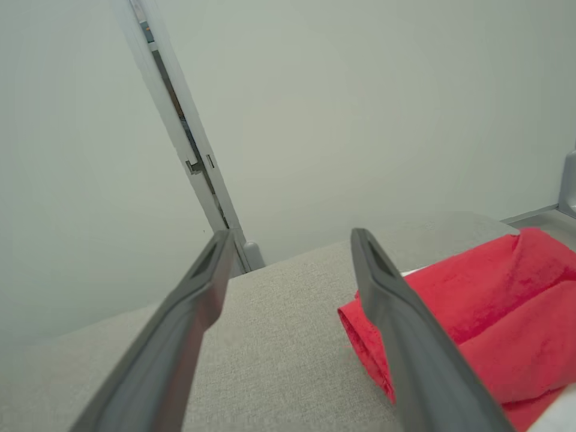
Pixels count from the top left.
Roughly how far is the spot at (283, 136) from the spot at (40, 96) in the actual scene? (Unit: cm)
54.9 centimetres

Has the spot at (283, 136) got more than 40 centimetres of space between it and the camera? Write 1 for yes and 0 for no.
1

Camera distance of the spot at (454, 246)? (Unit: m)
0.411 metres

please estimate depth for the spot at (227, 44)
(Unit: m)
0.632 metres

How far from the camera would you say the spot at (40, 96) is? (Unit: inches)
24.2 inches

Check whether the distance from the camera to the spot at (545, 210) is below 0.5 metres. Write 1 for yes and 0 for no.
0

